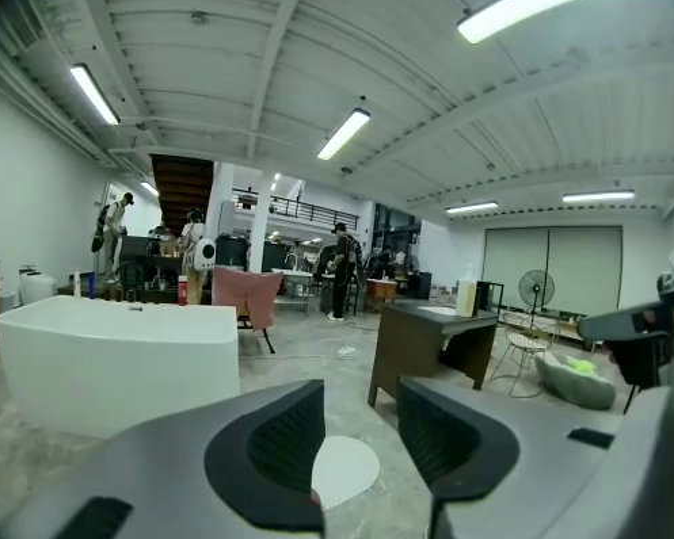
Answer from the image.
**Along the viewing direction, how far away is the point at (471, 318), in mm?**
971 millimeters

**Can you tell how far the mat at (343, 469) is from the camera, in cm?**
71.1 centimeters

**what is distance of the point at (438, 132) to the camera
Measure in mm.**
1964 millimeters

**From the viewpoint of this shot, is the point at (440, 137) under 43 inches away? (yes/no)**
no

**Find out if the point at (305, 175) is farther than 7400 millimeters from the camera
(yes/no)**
no

